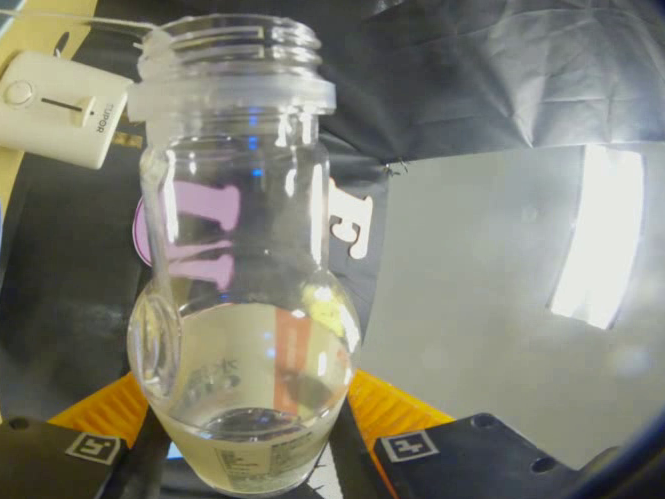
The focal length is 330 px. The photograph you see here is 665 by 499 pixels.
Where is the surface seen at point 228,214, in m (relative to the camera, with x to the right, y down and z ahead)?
(-0.021, -0.008, 0.065)

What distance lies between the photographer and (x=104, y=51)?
52.0 centimetres

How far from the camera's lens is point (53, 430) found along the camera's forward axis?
0.052 m

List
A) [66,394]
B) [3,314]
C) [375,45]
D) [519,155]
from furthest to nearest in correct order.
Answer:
1. [519,155]
2. [375,45]
3. [66,394]
4. [3,314]

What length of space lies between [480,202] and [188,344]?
1.669m

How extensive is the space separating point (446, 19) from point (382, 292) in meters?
1.393

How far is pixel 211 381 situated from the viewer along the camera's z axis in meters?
0.069

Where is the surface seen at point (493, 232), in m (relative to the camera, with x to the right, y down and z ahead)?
(0.799, -0.079, 1.476)

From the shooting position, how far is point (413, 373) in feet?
5.085

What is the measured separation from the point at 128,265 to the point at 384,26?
938 millimetres

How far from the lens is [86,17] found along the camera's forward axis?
32.7 centimetres

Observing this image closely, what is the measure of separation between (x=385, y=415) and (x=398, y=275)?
1580mm

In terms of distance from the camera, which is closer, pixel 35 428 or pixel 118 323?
pixel 35 428

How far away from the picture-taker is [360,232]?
1.486m

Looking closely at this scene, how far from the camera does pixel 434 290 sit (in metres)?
1.566

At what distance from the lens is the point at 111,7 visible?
0.392 meters

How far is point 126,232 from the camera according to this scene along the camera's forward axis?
27.49 inches

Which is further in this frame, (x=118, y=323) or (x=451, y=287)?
(x=451, y=287)

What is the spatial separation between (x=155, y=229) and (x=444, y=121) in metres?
1.248

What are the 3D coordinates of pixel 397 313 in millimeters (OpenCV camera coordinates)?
(339, 369, 1622)

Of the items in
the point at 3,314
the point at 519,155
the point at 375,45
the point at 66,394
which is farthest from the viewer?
the point at 519,155

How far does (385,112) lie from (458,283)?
961 mm

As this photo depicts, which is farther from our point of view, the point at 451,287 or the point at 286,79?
the point at 451,287
